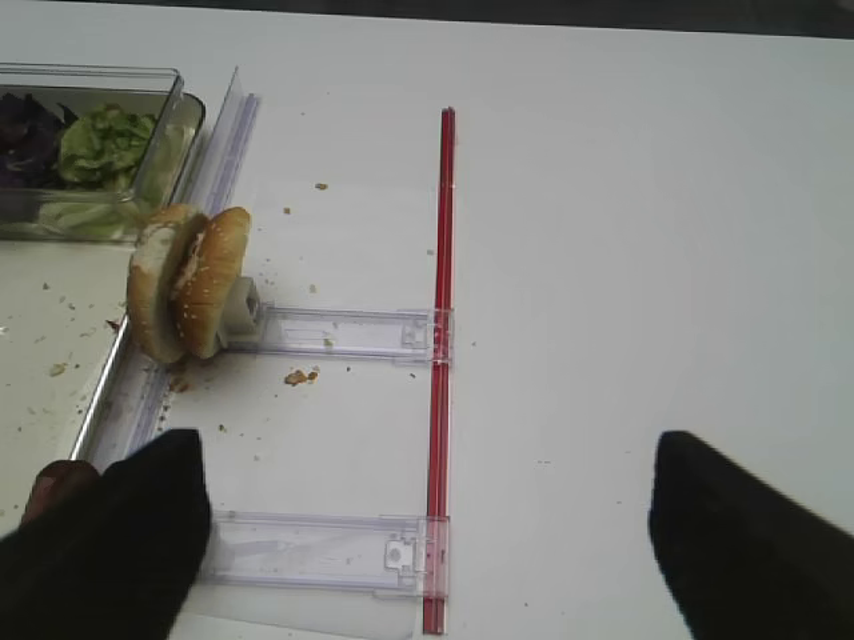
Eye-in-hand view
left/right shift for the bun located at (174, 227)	13.0 cm to the left
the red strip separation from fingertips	25.7 cm
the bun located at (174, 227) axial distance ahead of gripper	22.7 cm
